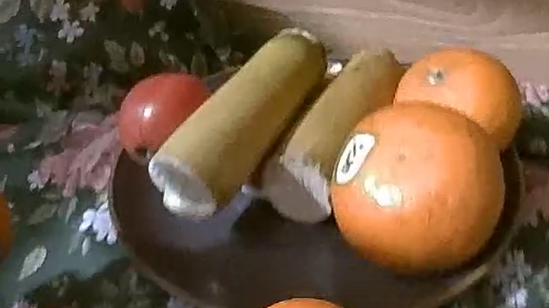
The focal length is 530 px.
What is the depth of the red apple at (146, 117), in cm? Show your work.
Actual size ≈ 4.5 cm
Edge pixels: (120, 144), (188, 74)
Size in the image = sqrt((188 - 120)^2 + (144 - 74)^2) = 98 px
Distance from the camera = focal length * actual size / size in the image = 530 * 4.5 / 98 = 24.3 cm
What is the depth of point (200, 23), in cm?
31.5
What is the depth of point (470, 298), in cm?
20.5
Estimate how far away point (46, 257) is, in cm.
23.4
